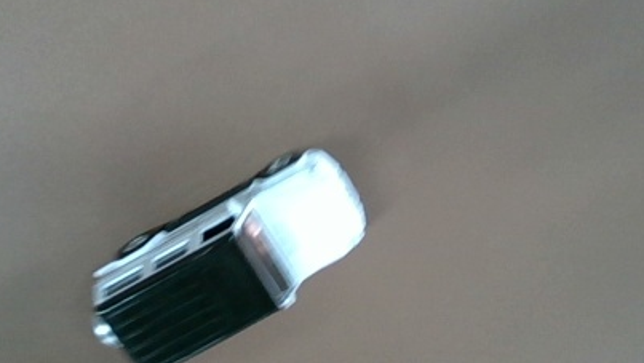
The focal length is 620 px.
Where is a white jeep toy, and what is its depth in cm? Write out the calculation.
Location: (226, 261)
Opposite edges: (197, 210), (258, 321)
Apparent span = √((258 − 197)² + (321 − 210)²) = 127 px
Physical span ≈ 5.9 cm
Depth = focal length × physical span ÷ apparent span = 620 × 5.9 ÷ 127 = 28.8 cm
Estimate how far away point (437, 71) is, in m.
0.295
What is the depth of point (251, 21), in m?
0.287
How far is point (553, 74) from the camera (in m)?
0.298
